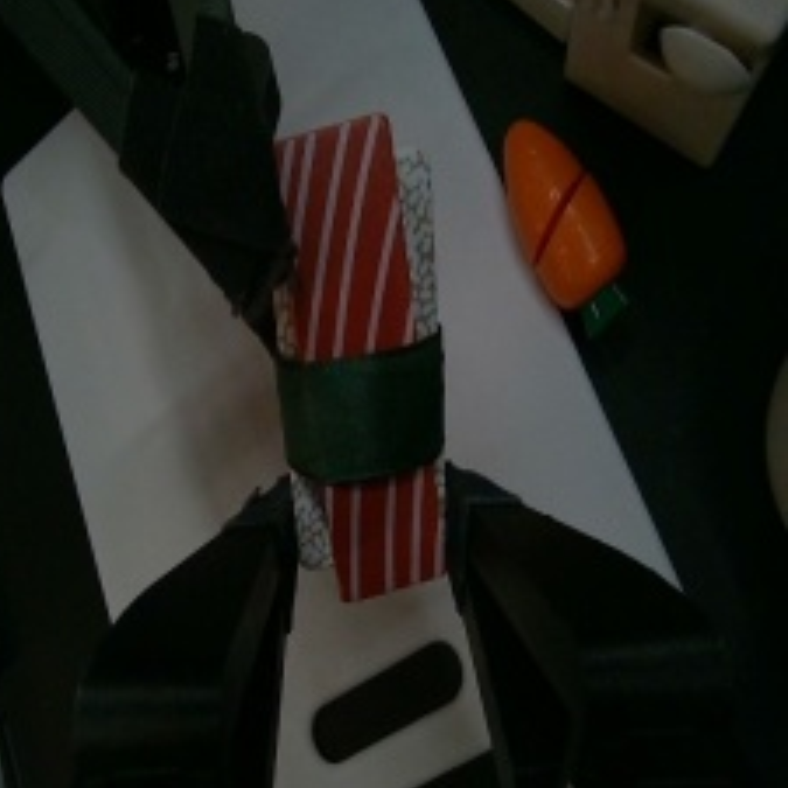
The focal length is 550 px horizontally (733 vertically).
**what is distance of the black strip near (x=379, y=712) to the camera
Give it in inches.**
Looks like 11.3 inches.

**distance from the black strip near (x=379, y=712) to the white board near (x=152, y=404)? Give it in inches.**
Close to 7.6 inches.

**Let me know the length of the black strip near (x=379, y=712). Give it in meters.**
Best guess, 0.087 meters.

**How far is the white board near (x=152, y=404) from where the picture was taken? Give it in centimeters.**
Roughly 34.4 centimeters.

